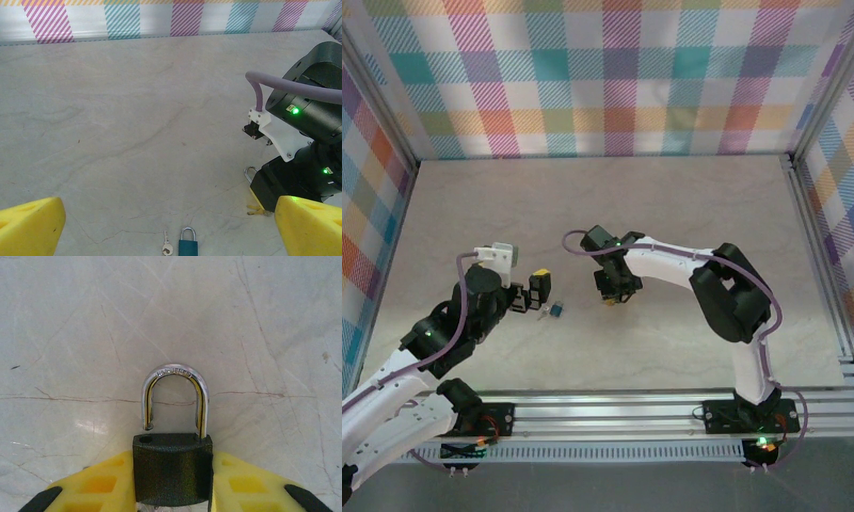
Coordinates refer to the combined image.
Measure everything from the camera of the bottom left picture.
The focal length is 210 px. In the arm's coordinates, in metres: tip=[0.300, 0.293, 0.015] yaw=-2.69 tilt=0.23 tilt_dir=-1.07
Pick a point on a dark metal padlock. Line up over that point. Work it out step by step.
Dark metal padlock: pixel (171, 461)
Where the gripper would land: (171, 463)
Offset right in the image ≈ 0.001 m
Offset up in the image ≈ 0.009 m
Image right, in the arm's axes = (cos(yaw), sin(yaw)) = (cos(-2.69), sin(-2.69)) = (-0.900, -0.436)
Image up, in the arm's axes = (-sin(yaw), cos(yaw)) = (0.436, -0.900)
Move = offset right × image right + offset up × image up = 0.001 × (-0.900, -0.436) + 0.009 × (0.436, -0.900) = (0.003, -0.009) m
Goal = tip + move = (0.300, 0.293) + (0.003, -0.009) = (0.303, 0.284) m
Distance to move = √(0.003² + (-0.009)²) = 0.009 m
Lined up before moving (within 0.02 m)? 0.009 < 0.02, so yes
